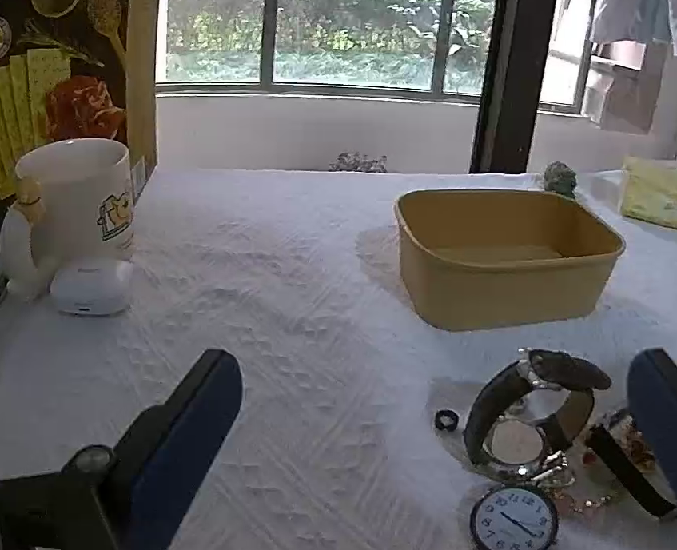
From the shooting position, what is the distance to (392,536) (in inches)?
7.73

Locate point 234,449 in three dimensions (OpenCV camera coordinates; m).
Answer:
(-0.055, 0.088, 0.234)

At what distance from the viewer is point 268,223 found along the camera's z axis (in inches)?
17.56

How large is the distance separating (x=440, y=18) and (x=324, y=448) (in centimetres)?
208.9

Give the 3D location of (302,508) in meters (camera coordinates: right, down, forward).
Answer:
(-0.020, 0.107, 0.209)

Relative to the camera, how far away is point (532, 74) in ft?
2.076

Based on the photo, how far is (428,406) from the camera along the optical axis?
26.6 cm

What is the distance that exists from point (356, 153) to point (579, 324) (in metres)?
1.821

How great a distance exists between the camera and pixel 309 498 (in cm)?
21.3

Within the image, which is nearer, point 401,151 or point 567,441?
point 567,441

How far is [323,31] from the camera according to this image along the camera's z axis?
6.240 ft

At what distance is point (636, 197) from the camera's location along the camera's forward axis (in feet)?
1.553

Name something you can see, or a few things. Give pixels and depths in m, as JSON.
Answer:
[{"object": "mug", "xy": [78, 193], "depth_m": 0.314}]

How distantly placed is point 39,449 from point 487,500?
0.225 meters

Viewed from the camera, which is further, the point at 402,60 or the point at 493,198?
the point at 402,60

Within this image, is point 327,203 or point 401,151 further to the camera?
point 401,151

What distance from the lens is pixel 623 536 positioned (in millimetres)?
181

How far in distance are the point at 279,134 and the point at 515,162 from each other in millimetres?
1452
